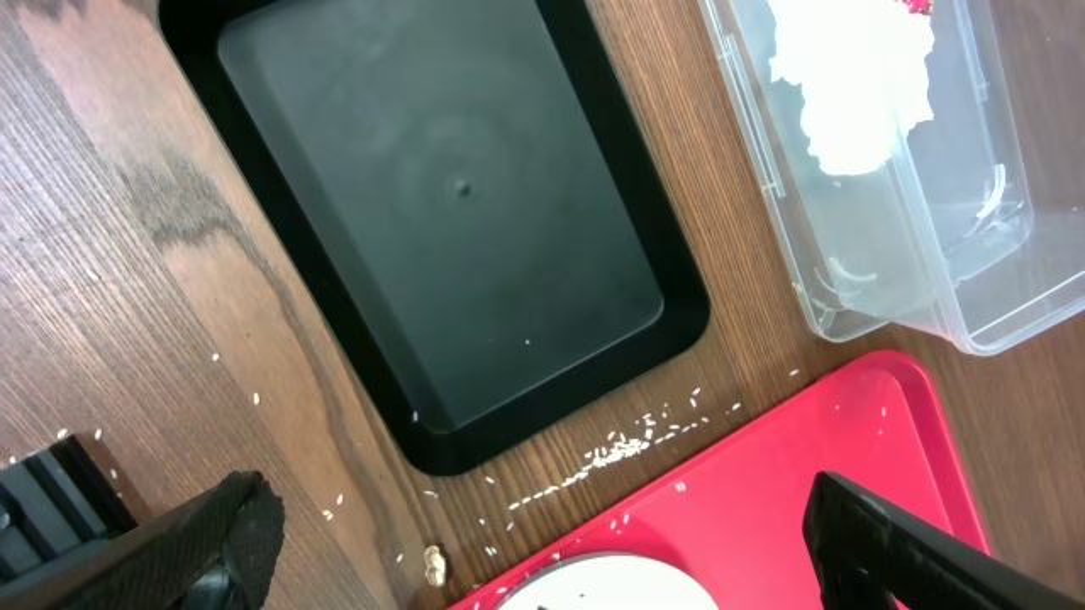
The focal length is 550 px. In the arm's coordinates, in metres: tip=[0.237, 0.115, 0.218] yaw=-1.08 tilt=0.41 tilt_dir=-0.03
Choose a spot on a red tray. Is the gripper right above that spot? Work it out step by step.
Red tray: pixel (714, 522)
Spot straight below the gripper: (457, 322)
Error right in the image ≈ 0.173 m
Error up in the image ≈ -0.141 m
Image right, in the arm's axes = (cos(yaw), sin(yaw)) = (cos(-1.08), sin(-1.08)) = (0.471, -0.882)
Image up, in the arm's axes = (-sin(yaw), cos(yaw)) = (0.882, 0.471)
Move = error right × image right + error up × image up = 0.173 × (0.471, -0.882) + (-0.141) × (0.882, 0.471) = (-0.043, -0.219) m
New position = tip + move = (0.237, 0.115) + (-0.043, -0.219) = (0.194, -0.104) m
Length of the move = √((-0.043)² + (-0.219)²) = 0.223 m
Lined up (within 0.02 m)? 0.223 ≥ 0.02, so no
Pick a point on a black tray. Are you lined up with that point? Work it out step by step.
Black tray: pixel (424, 117)
Spot straight below the gripper: (457, 322)
Error right in the image ≈ -0.018 m
Error up in the image ≈ 0.114 m
Image right, in the arm's axes = (cos(yaw), sin(yaw)) = (cos(-1.08), sin(-1.08)) = (0.471, -0.882)
Image up, in the arm's axes = (-sin(yaw), cos(yaw)) = (0.882, 0.471)
Move = error right × image right + error up × image up = -0.018 × (0.471, -0.882) + 0.114 × (0.882, 0.471) = (0.092, 0.070) m
New position = tip + move = (0.237, 0.115) + (0.092, 0.070) = (0.329, 0.185) m
Length of the move = √(0.092² + 0.070²) = 0.116 m
Lined up (within 0.02 m)? 0.116 ≥ 0.02, so no
